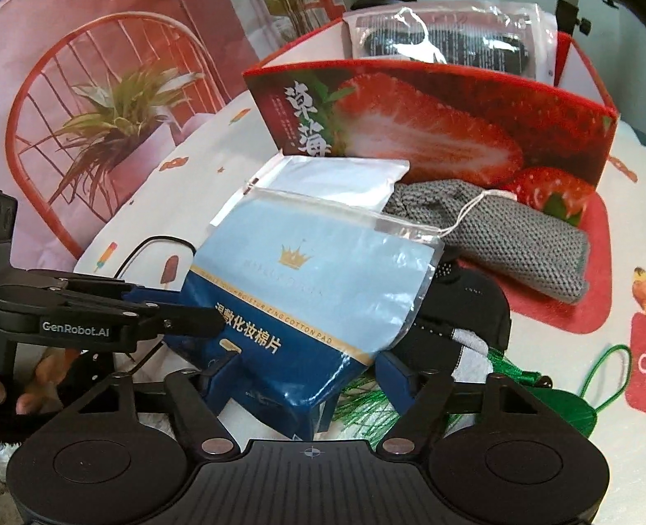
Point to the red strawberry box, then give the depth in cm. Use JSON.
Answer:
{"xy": [447, 132], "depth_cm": 19.7}

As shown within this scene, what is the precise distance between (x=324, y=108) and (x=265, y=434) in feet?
0.845

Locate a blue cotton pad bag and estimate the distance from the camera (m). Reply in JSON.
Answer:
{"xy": [314, 284], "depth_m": 0.190}

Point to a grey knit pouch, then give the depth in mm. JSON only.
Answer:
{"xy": [508, 242], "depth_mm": 185}

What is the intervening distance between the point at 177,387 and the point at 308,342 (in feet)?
0.323

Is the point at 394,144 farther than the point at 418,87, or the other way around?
the point at 394,144

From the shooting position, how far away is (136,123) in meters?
0.418

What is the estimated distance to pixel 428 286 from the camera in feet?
0.592

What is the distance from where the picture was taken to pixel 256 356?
0.173 m

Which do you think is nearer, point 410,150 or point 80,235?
point 410,150

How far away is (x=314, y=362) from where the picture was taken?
16.0 cm

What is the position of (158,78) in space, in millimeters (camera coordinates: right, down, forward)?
(-281, -330, 414)

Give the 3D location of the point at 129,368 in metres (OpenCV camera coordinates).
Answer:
(-0.190, 0.102, 0.248)

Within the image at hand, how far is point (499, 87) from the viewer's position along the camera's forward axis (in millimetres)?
144

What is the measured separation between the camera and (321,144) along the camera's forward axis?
28.4 cm

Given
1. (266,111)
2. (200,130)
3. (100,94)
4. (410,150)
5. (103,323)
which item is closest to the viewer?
(103,323)

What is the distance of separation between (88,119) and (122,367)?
1.263 ft

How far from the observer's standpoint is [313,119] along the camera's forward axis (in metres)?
0.260

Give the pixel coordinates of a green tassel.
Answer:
(562, 404)

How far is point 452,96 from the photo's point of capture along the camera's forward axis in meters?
0.171

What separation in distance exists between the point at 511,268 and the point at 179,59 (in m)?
0.594

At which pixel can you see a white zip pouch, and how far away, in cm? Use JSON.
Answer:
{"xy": [344, 176], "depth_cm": 25.4}
